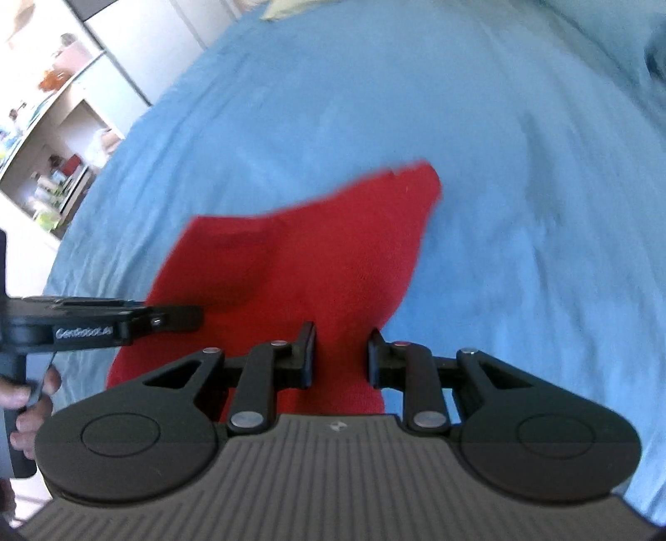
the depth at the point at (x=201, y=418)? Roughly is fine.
Maybe 6 centimetres.

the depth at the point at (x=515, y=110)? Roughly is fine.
Maybe 32 centimetres.

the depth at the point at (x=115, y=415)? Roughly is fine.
Maybe 5 centimetres.

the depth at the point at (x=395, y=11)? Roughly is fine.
Maybe 62 centimetres.

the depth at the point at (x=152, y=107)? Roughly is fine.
Maybe 77 centimetres.

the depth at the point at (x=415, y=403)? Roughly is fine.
Maybe 7 centimetres.

